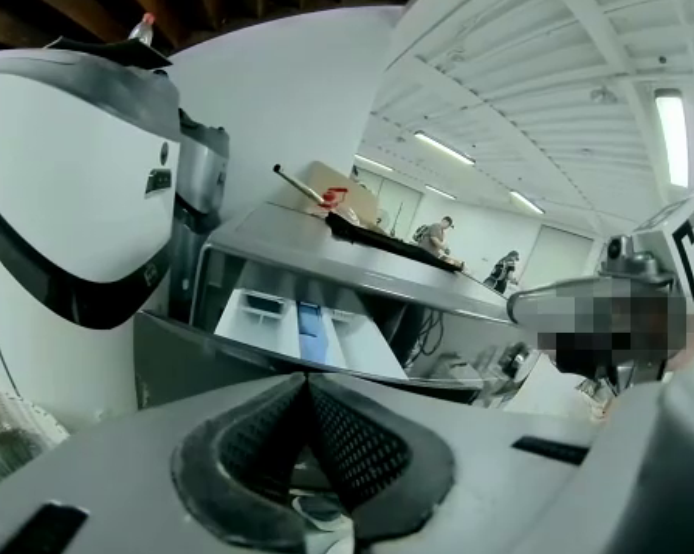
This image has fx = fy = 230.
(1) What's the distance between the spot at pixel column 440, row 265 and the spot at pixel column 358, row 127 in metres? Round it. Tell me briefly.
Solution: Estimated: 1.4m.
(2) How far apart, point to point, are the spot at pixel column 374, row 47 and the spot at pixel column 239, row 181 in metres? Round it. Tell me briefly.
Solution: Straight line: 1.4m.
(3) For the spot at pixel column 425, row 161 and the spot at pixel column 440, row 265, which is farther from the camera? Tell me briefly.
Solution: The spot at pixel column 425, row 161, by depth.
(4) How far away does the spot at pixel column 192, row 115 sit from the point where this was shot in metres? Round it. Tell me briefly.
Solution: 1.1m from the camera.
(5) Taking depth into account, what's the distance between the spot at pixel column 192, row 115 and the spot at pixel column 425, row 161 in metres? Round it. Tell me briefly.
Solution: Around 4.7m.
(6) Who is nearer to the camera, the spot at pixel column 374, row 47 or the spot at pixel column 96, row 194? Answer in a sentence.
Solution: The spot at pixel column 96, row 194 is closer.
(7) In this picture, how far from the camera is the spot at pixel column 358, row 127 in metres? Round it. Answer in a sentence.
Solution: I'd estimate 1.5m.
